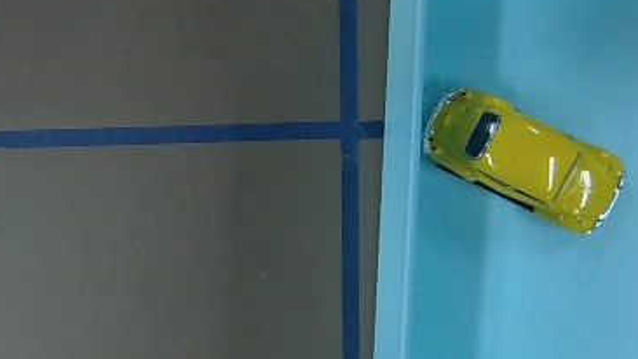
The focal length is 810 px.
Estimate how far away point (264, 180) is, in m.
0.461
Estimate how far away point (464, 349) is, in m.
0.471
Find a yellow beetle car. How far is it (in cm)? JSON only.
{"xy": [558, 176], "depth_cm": 42.5}
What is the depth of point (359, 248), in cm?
46.6
